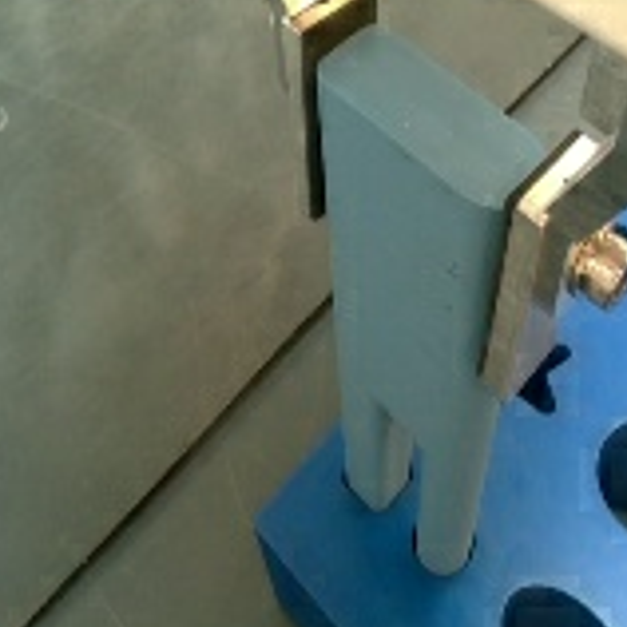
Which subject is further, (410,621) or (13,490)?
(13,490)

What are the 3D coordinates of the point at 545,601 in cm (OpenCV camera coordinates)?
(8.3, 7.7, 20.9)

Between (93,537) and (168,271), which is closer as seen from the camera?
(93,537)

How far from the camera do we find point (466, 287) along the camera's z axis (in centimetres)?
12.4

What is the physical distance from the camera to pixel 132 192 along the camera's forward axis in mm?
315

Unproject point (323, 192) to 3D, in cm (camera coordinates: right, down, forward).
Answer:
(0.3, -2.2, 15.4)

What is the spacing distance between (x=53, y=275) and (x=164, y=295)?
50 mm

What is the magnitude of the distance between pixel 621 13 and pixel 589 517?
182 millimetres

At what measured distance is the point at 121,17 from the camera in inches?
12.57

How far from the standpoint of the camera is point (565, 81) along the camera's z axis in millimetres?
470

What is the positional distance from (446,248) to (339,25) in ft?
0.142

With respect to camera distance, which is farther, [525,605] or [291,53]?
[525,605]

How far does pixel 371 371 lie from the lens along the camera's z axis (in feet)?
0.572

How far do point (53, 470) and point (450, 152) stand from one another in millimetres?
234

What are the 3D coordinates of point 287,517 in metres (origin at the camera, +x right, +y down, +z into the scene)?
(-0.010, 0.059, 0.237)

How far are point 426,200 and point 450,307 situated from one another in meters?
0.019

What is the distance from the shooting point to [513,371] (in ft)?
0.417

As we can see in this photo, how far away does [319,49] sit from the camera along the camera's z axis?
0.135m

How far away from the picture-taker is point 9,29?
295mm

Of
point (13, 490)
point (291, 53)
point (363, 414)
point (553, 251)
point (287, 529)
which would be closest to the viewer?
point (553, 251)

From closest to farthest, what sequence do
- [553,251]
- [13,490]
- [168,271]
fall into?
[553,251], [13,490], [168,271]

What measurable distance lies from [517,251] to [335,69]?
0.049 metres

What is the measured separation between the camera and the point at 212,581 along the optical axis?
28.2 cm
